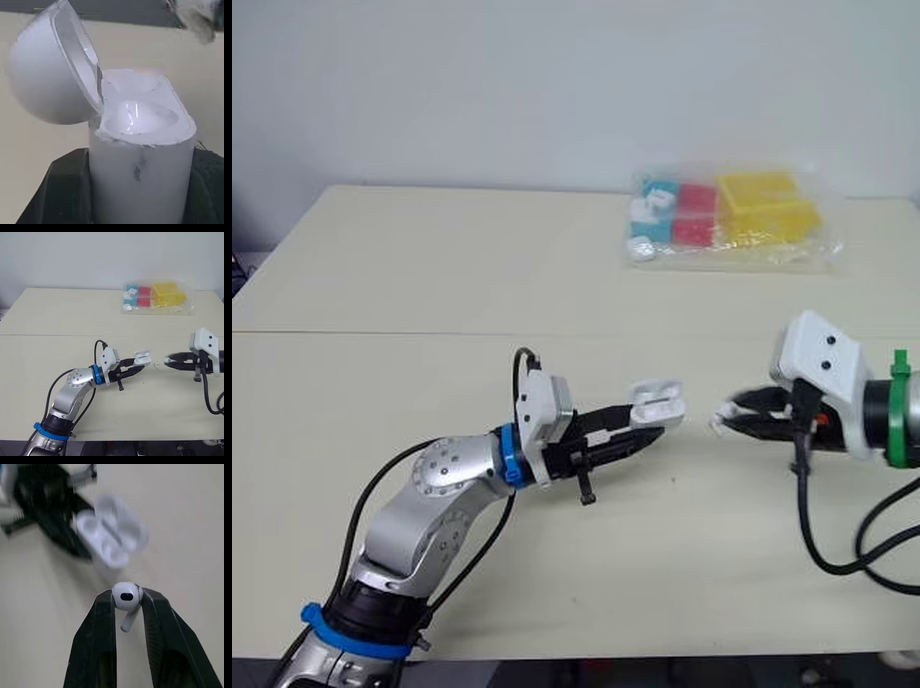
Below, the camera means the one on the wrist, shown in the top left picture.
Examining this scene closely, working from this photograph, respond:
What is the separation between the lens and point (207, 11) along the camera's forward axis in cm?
11.5

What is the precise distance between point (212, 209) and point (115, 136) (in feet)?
0.068

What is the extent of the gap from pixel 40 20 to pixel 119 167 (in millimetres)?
31

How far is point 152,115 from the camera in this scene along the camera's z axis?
0.254 feet

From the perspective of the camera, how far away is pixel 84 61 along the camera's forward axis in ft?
0.262

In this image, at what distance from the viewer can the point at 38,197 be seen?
7.2cm

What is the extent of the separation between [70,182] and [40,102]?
16mm

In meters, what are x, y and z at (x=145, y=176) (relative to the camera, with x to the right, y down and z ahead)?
(0.006, 0.012, 0.073)

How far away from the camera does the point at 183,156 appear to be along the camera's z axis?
74mm

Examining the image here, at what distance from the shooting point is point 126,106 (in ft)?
0.262

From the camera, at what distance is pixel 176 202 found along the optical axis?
7.7cm

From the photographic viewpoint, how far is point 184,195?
0.078m

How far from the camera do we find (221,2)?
0.366 feet

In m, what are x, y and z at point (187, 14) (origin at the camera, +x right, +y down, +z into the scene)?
(0.022, -0.029, 0.122)

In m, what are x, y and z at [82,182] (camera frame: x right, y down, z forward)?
(-0.005, 0.013, 0.075)
